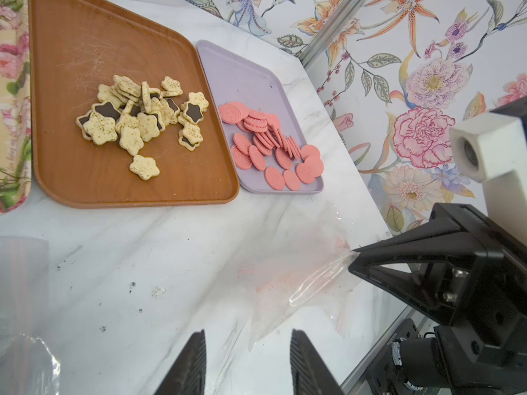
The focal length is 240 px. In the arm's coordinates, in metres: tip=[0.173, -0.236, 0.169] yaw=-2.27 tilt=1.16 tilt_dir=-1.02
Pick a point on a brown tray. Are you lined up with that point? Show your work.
Brown tray: at (92, 41)
Spot straight below the gripper: (140, 364)
Gap right in the image ≈ -0.142 m
Gap up in the image ≈ 0.332 m
Image right, in the arm's axes = (cos(yaw), sin(yaw)) = (cos(-2.27), sin(-2.27)) = (-0.644, -0.765)
Image up, in the arm's axes = (-sin(yaw), cos(yaw)) = (0.765, -0.644)
Move = gap right × image right + gap up × image up = -0.142 × (-0.644, -0.765) + 0.332 × (0.765, -0.644) = (0.345, -0.105) m
New position = tip + move = (0.173, -0.236) + (0.345, -0.105) = (0.518, -0.341) m
Length of the move = √(0.345² + (-0.105)²) = 0.361 m
Lined up (within 0.02 m)? 0.361 ≥ 0.02, so no
